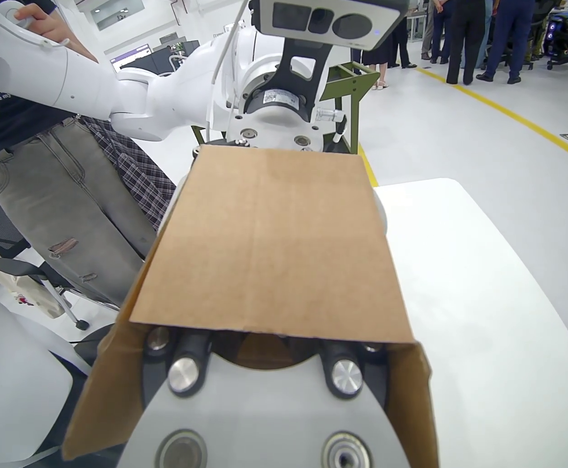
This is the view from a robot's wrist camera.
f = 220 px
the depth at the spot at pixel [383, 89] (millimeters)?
2627mm
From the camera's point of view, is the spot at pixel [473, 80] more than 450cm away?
no
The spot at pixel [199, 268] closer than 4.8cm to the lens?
no
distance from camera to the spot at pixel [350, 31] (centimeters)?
9.3cm
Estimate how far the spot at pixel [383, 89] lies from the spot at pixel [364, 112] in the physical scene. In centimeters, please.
77.0cm
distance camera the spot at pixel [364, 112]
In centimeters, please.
225.8cm
